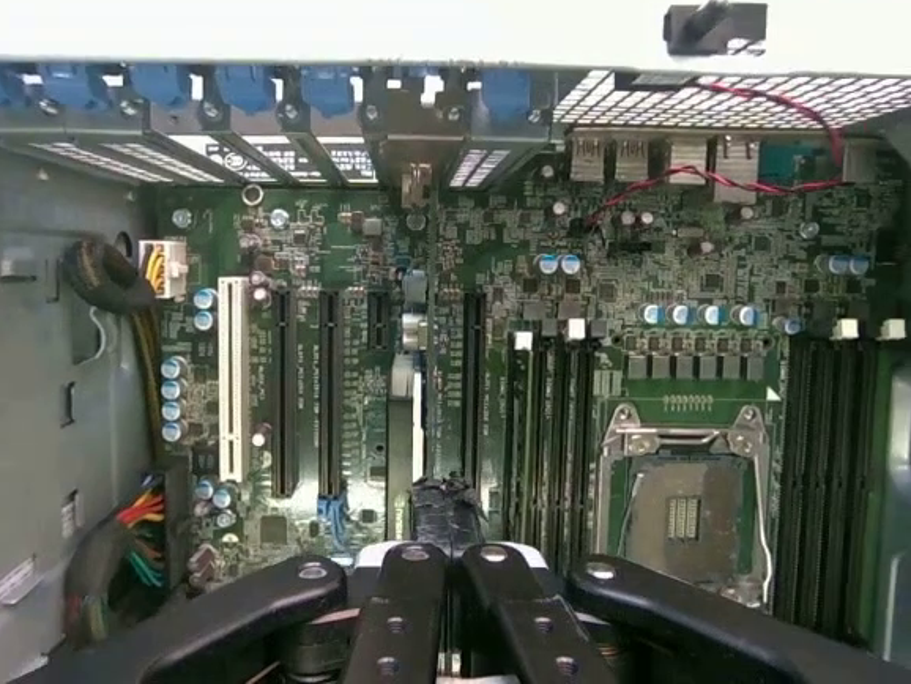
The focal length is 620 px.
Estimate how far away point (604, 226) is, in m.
0.26
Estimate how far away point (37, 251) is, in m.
0.19
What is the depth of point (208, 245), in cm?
26.5
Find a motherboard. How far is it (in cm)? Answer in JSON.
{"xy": [572, 353], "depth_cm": 26.5}
